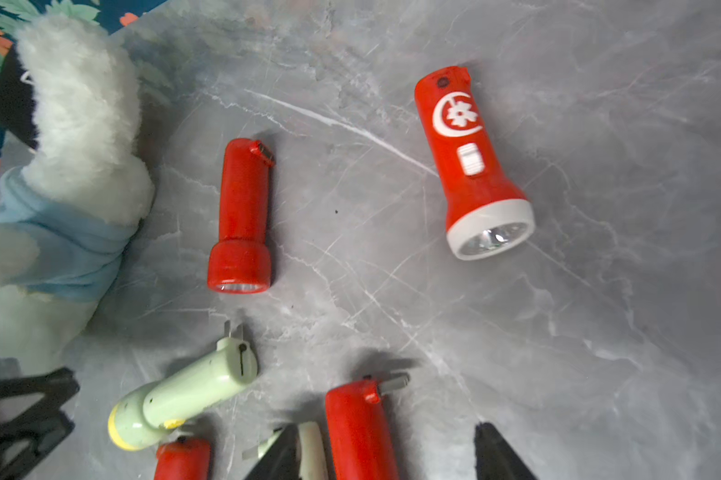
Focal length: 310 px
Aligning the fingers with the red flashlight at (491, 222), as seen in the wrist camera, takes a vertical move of 1.4 in up.
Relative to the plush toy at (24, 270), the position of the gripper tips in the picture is lower.
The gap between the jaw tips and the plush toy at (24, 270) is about 12.1 in.
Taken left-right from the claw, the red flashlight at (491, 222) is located 2.3 in right.
